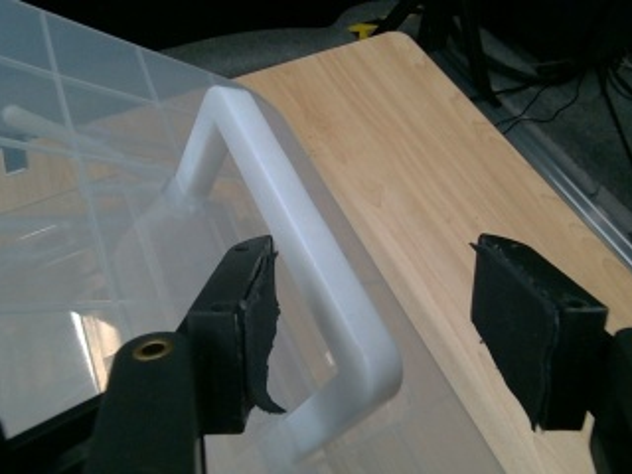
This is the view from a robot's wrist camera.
I wonder if the point at 328,135 is further away from the camera than the point at 538,386.
A. Yes
B. No
Answer: A
The point at 467,386 is it farther from camera than the point at 540,32?
A. No
B. Yes
Answer: A
the camera and the point at 370,194 less than 1000 mm apart?
A. No
B. Yes
Answer: B
